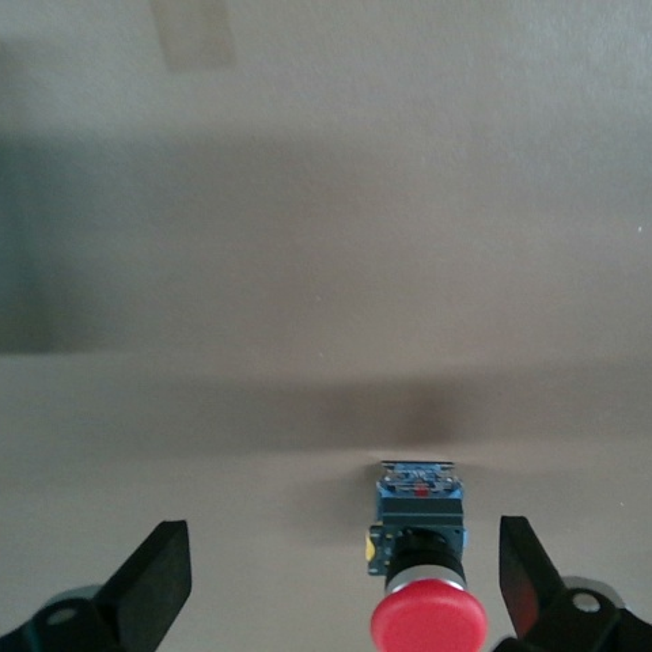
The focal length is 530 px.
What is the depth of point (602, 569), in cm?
26.4
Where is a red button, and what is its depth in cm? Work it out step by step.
Pixel: (427, 598)
Opposite edges: (372, 615), (485, 615)
Apparent span = 485 - 372 = 113 px
Actual span ≈ 3.7 cm
Distance = focal length × actual span / apparent span = 530 × 3.7 / 113 = 17.4 cm
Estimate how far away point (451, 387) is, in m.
0.222
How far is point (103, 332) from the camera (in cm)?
20.8
